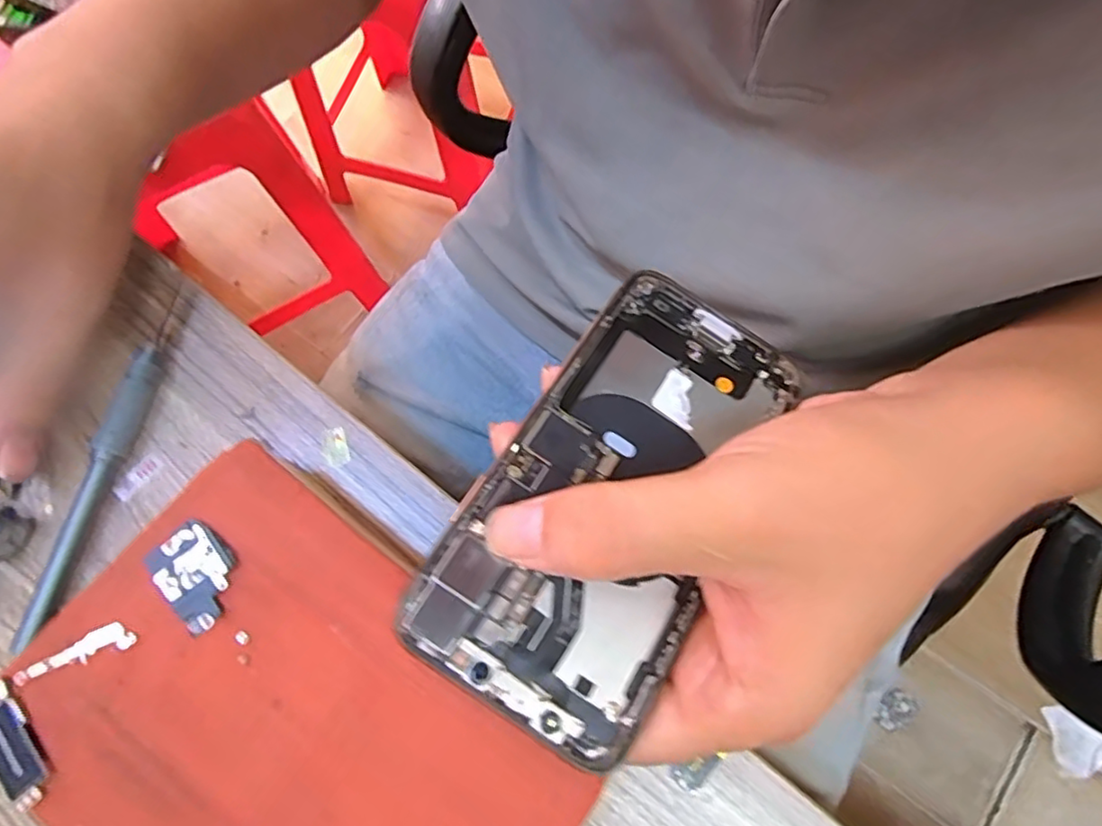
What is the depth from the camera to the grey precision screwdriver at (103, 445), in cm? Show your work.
Edge pixels: (183, 283), (14, 654)
Physical size parallel to the image plane ~ 15.8 cm
Size in pixels = sqrt((183 - 14)**2 + (654 - 283)**2) = 408 px
Focal length ~ 630 px
Depth = focal length * physical size / size in pixels = 630 * 15.8 / 408 = 24.4 cm
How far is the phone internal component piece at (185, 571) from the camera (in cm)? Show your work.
Edge pixels: (154, 547), (215, 624)
Physical size parallel to the image plane ~ 3.1 cm
Size in pixels = sqrt((215 - 154)**2 + (624 - 547)**2) = 98 px
Depth = focal length * physical size / size in pixels = 630 * 3.1 / 98 = 19.9 cm
